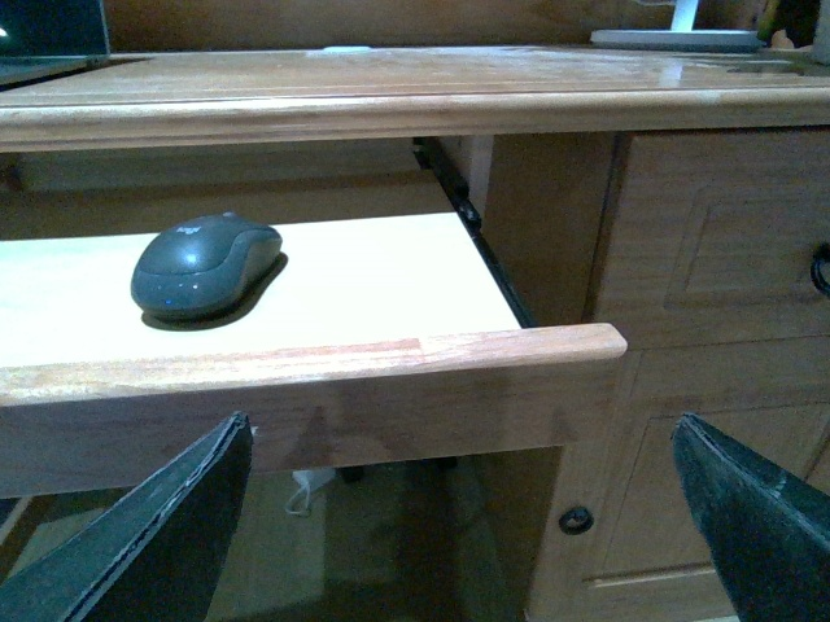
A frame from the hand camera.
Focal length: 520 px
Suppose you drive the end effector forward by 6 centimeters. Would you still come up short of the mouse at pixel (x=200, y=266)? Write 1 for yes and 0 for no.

1

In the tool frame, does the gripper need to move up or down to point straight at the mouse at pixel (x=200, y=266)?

down

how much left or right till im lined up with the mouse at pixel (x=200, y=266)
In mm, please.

left 109 millimeters

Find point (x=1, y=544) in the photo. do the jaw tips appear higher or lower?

higher

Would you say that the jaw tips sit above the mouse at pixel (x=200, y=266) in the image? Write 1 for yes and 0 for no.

0

